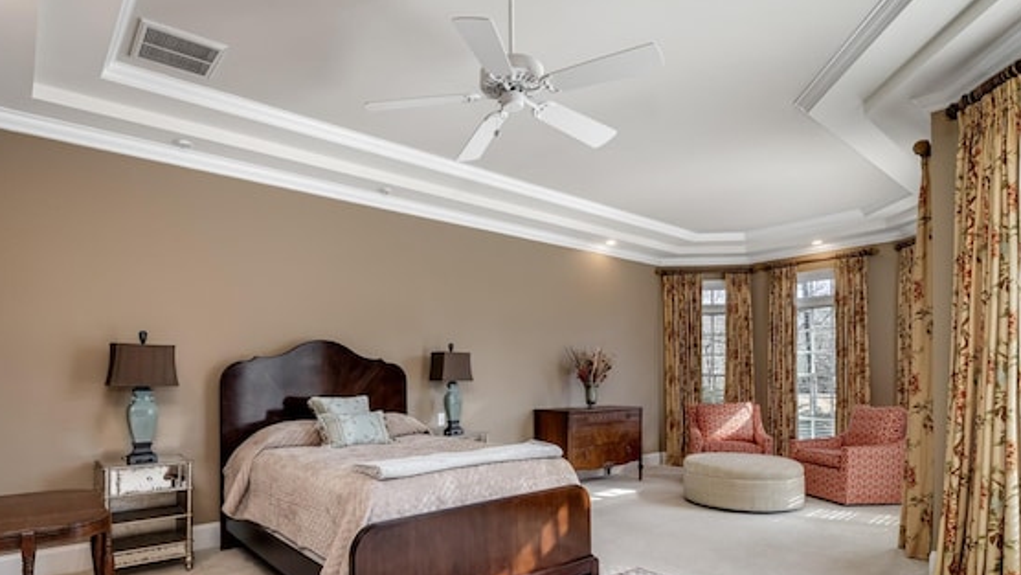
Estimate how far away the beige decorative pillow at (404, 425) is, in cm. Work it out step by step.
Opposite edges: (387, 431), (428, 426)
Physical size ≈ 33.7 cm
Size in pixels = √((428 - 387)² + (431 - 426)²) = 41 px
Focal length ≈ 600 px
Depth = focal length × physical size / size in pixels = 600 × 33.7 / 41 = 493.2 cm
